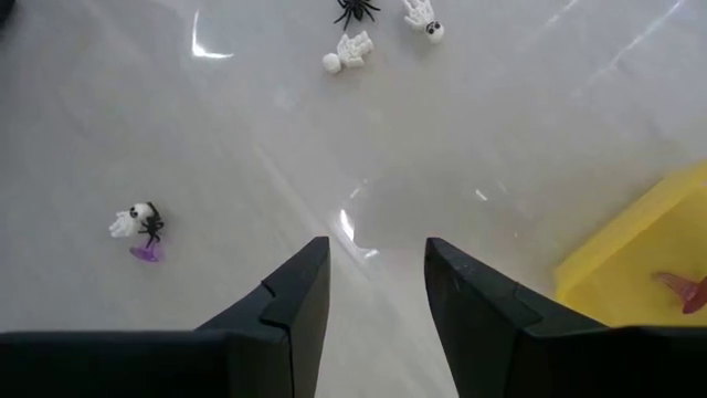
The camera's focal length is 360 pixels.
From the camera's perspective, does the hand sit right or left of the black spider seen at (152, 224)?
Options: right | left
right
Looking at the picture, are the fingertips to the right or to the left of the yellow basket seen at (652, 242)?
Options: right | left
left
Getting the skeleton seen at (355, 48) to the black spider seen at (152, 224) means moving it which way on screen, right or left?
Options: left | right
left
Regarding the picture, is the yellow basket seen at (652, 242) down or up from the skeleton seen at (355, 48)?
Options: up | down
down
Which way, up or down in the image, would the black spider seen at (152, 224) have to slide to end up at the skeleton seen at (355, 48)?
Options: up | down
up
